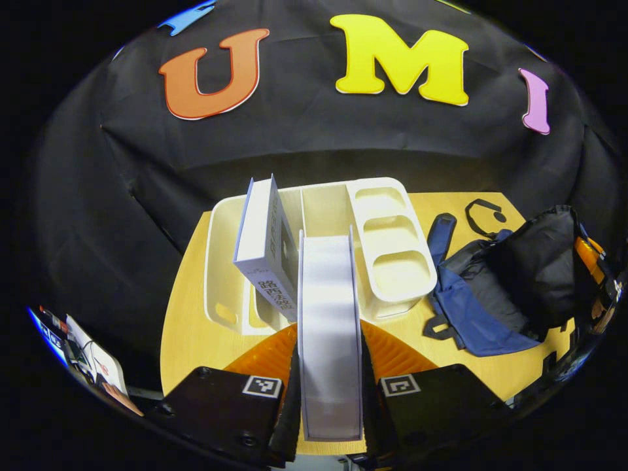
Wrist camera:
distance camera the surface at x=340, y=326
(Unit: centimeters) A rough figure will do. approx. 11 cm
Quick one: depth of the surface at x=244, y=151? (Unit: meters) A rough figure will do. approx. 0.48 m
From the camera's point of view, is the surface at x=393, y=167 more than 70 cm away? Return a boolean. false
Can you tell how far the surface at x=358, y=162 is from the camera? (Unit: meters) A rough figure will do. approx. 0.51 m
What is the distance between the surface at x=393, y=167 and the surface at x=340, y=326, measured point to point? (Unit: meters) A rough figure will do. approx. 0.53 m
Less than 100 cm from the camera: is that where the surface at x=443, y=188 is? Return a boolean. true
